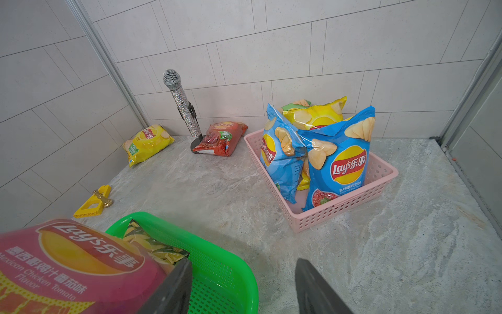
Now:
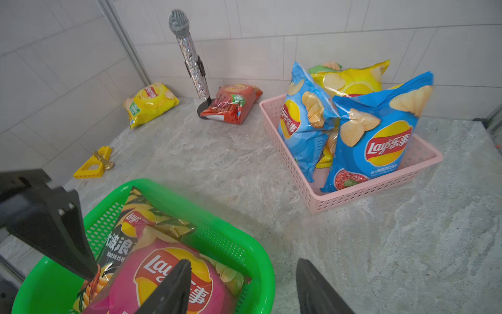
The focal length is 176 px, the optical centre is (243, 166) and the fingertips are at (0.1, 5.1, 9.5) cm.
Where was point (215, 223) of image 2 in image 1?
[206, 248]
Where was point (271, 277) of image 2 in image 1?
[255, 292]
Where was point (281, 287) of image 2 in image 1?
[270, 305]
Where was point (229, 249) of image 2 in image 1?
[219, 271]
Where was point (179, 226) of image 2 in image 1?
[173, 253]
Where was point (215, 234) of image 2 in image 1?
[206, 258]
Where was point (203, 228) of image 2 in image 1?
[195, 253]
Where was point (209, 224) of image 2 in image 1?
[201, 248]
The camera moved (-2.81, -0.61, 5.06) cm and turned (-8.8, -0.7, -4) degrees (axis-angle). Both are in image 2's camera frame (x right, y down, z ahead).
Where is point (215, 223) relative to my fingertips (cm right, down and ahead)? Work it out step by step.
Same point in image 1: (206, 248)
Lens distortion: small
Corrected for the turn = (206, 248) rotated by (8.8, 0.7, 4) degrees = (206, 214)
Parallax in x = 206 - 215 = -9 px, too small to triangulate
Depth by eye ≈ 30.3 cm
Right of the camera ≈ -4.9 cm
Down from the camera ≈ 9.3 cm
Offset = (right, down, depth) - fingertips = (-4.9, 9.3, 30.3) - (0.1, 5.1, 9.5) = (-5.0, 4.2, 20.8) cm
Between the fingers? no
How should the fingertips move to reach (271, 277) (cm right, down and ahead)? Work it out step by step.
Same point in image 1: (255, 292)
Lens distortion: small
Corrected for the turn = (255, 292) rotated by (8.8, 0.7, 4) degrees = (249, 256)
Parallax in x = 249 - 271 = -22 px
Pixels from centre = 249 - 243 = 6 px
Depth = (focal length * move right - pixels from centre * move ahead) / parallax = (176 * (-2.81) - 6 * 5.06) / (-22) = (-494.56 - 30.36) / (-22) = -524.92 / (-22) = 23.9 cm
Right of the camera ≈ 3.7 cm
Down from the camera ≈ 14.1 cm
Offset = (right, down, depth) - fingertips = (3.7, 14.1, 23.9) - (0.1, 5.1, 9.5) = (3.6, 9.0, 14.4) cm
Between the fingers? no
